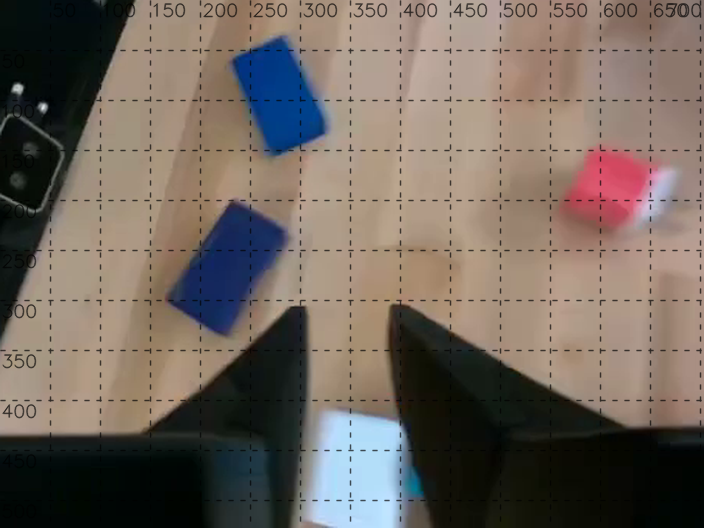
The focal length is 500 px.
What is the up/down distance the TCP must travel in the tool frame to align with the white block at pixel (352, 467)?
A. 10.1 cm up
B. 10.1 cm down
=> B
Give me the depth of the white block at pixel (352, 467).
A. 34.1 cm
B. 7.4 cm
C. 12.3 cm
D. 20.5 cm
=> D
